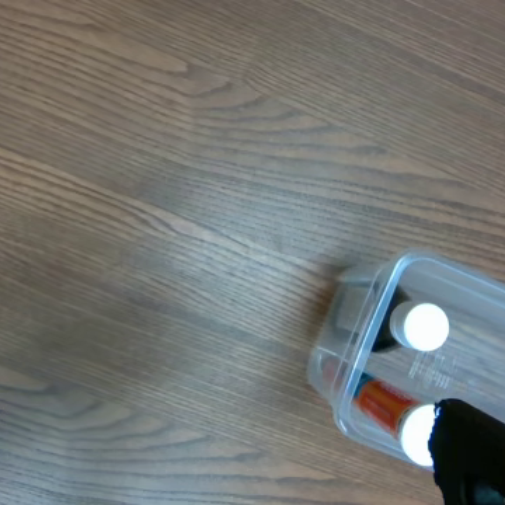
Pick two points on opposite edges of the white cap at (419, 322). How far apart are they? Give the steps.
Physical size ≈ 2.8 cm
Opposite edges: (415, 348), (423, 304)
Size in the image = √((423 - 415)² + (348 - 304)²) = 45 px
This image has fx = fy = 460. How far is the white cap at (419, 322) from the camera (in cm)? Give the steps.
Distance from the camera = focal length × physical size / size in the image = 460 × 2.8 / 45 = 28.6 cm
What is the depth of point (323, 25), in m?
0.393
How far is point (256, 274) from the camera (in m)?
0.381
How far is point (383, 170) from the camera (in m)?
0.398
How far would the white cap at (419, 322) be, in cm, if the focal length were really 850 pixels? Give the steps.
Distance from the camera = focal length × physical size / size in the image = 850 × 2.8 / 45 = 52.9 cm
